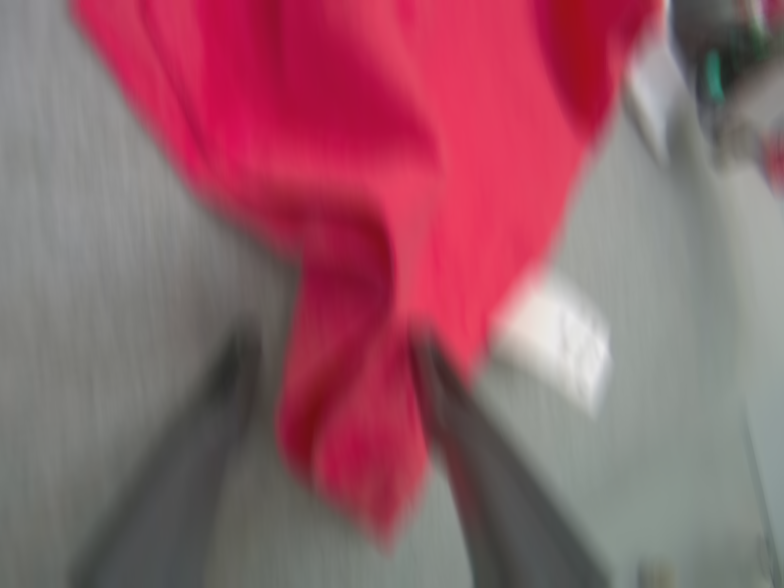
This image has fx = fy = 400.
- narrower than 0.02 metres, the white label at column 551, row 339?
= No.
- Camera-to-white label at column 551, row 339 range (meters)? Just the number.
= 0.11
